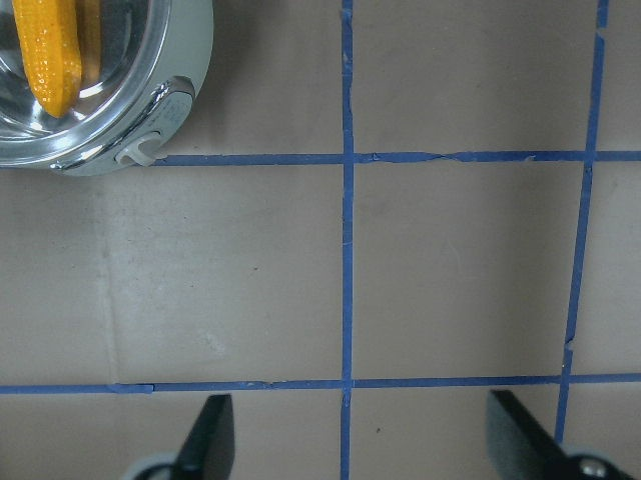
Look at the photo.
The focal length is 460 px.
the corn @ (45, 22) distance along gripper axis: 7.9 inches.
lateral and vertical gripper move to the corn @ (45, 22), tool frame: Left 8.6 inches; up 8.0 inches.
